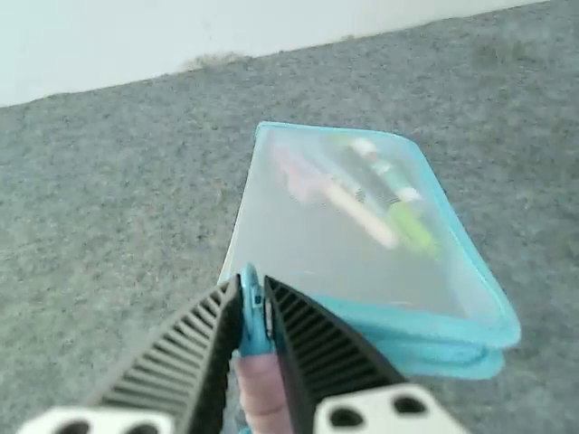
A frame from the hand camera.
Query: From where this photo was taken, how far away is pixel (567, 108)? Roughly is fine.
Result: ~32 cm
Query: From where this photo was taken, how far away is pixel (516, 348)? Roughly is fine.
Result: ~21 cm
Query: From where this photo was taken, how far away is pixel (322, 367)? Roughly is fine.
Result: ~9 cm
